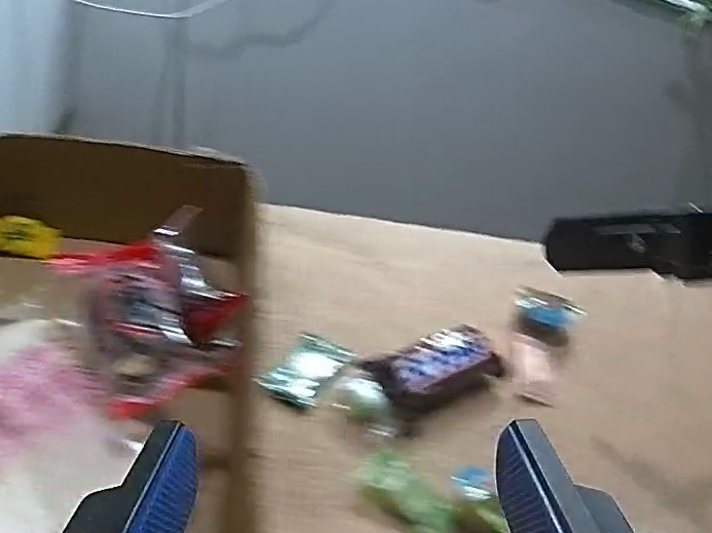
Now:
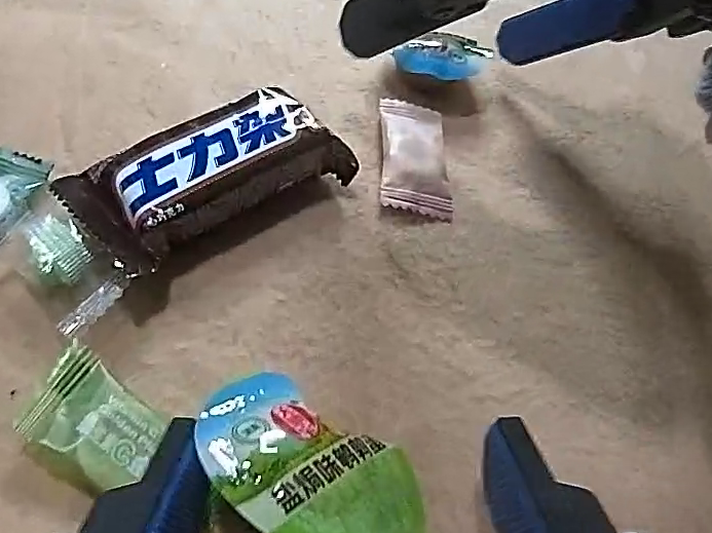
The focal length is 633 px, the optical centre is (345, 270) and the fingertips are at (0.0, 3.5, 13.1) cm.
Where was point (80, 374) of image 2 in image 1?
[392, 459]
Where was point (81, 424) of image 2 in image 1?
[394, 482]
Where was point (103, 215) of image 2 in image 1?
[386, 384]
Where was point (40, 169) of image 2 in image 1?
[343, 352]
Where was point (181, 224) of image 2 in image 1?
[433, 395]
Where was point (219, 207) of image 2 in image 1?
[447, 388]
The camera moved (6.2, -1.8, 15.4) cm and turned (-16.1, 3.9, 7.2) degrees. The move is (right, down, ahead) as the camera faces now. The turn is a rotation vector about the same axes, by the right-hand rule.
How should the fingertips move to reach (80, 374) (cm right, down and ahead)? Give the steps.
In image 1: (392, 459)
Lens distortion: too large to triangulate
Estimated depth ≈ 12.2 cm
Right of the camera ≈ -5.5 cm
Down from the camera ≈ 2.2 cm
From the fingertips = (right, down, depth) − fingertips = (-5.5, 2.2, 12.2) − (0.0, 3.5, 13.1) = (-5.5, -1.3, -0.9) cm
Is that point where the fingertips would close? no
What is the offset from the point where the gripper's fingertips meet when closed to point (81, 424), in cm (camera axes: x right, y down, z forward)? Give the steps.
In image 1: (394, 482)
Lens distortion: too large to triangulate
Estimated depth ≈ 11.7 cm
Right of the camera ≈ -5.3 cm
Down from the camera ≈ 3.1 cm
From the fingertips = (right, down, depth) − fingertips = (-5.3, 3.1, 11.7) − (0.0, 3.5, 13.1) = (-5.3, -0.4, -1.4) cm
Is that point where the fingertips would close? no
